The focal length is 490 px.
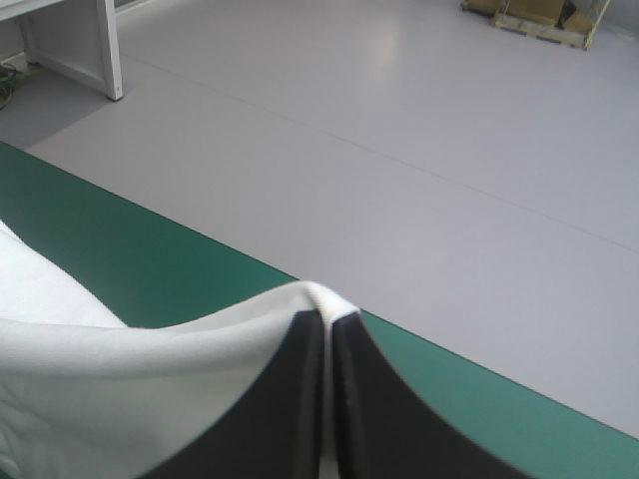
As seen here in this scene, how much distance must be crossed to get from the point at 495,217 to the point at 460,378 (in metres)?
1.631

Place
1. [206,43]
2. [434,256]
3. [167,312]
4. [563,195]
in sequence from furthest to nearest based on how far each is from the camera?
1. [206,43]
2. [563,195]
3. [434,256]
4. [167,312]

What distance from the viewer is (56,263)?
66.6 cm

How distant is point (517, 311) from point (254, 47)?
7.282 feet

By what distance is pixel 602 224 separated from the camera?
224.4cm

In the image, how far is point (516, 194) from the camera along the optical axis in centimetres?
231.1

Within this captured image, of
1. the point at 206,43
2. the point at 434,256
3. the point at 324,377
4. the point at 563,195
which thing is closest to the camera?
the point at 324,377

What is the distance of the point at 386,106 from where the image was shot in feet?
9.116

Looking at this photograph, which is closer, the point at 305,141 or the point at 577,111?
the point at 305,141

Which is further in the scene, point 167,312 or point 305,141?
point 305,141

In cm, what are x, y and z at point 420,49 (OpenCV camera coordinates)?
(71.8, -117.3, 347.6)

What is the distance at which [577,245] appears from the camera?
2.093 m

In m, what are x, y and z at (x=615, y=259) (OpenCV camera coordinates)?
(1.230, 0.180, 2.061)

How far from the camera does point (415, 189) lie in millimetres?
2214

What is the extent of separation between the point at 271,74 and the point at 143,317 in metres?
2.433

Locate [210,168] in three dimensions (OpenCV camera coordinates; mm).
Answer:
(-467, -209, 2129)

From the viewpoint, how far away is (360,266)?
5.866ft

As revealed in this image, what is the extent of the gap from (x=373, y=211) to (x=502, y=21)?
284.8 centimetres

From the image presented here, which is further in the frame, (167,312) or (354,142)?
(354,142)

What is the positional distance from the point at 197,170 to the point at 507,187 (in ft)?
4.699

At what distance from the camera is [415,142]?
252.7cm

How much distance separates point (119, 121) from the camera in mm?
2303

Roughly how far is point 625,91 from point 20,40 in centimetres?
374.3
